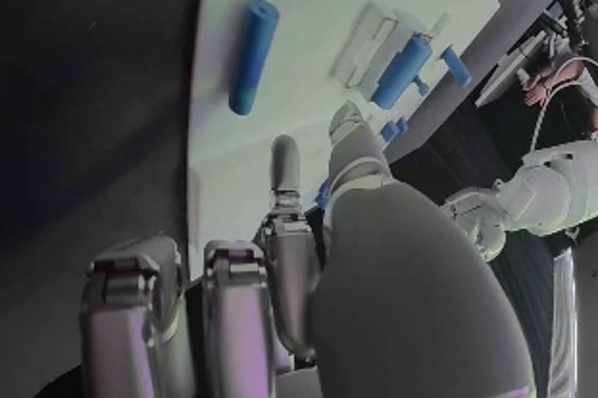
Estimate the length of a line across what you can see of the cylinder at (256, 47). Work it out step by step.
Physical span ≈ 4.7 cm
Edges: (242, 113), (266, 2)
Span in pixels = √((266 − 242)² + (113 − 2)²) = 114 px
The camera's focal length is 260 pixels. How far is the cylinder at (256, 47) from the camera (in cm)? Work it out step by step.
Depth = focal length × physical span / span in pixels = 260 × 4.7 / 114 = 10.7 cm
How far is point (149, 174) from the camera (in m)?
0.135
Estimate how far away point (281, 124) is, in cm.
19.3
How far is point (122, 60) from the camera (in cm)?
7.7
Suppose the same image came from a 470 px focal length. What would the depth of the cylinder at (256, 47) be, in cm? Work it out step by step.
Depth = focal length × physical span / span in pixels = 470 × 4.7 / 114 = 19.4 cm
